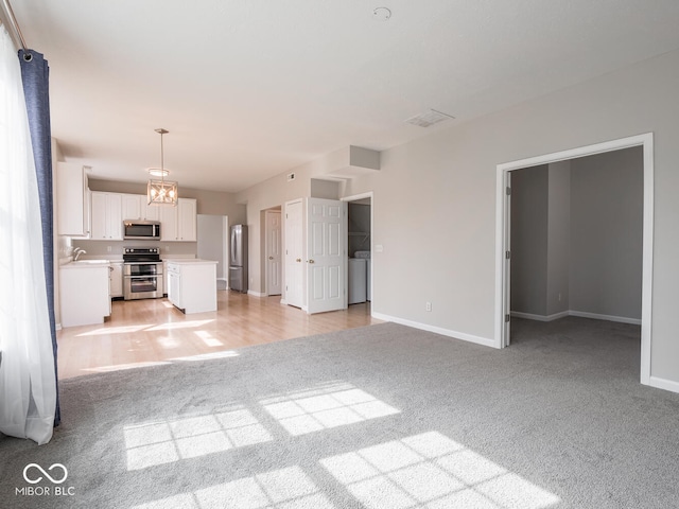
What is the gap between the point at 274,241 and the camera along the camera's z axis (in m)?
8.20

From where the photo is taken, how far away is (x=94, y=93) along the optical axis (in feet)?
11.4

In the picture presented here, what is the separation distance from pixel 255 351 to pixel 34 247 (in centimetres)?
229

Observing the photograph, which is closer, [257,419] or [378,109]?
[257,419]

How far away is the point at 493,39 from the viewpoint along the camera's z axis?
8.43 feet

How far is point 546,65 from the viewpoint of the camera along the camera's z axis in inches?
116

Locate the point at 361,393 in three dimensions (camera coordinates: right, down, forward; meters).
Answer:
(0.17, 1.09, 2.73)

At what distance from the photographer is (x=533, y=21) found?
2.36 meters

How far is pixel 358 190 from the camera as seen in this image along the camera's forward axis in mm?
6008

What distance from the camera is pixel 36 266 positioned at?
203 centimetres

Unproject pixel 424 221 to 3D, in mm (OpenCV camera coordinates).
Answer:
(1165, -456, 4773)

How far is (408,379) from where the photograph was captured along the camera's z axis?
3.04 m

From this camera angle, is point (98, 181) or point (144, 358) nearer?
point (144, 358)

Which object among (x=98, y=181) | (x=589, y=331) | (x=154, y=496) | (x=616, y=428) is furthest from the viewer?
(x=98, y=181)

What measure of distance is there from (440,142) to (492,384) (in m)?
3.02

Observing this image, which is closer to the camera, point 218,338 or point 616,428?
point 616,428

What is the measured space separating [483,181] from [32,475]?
4.42m

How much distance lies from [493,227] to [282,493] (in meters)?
3.41

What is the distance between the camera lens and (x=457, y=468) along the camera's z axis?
5.94ft

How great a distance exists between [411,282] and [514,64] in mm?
2919

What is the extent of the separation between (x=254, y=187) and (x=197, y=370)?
5.86 metres

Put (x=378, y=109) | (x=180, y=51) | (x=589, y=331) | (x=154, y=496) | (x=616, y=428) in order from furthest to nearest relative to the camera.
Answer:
(x=589, y=331), (x=378, y=109), (x=180, y=51), (x=616, y=428), (x=154, y=496)

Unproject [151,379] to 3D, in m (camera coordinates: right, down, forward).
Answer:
(-1.64, 1.08, 3.04)
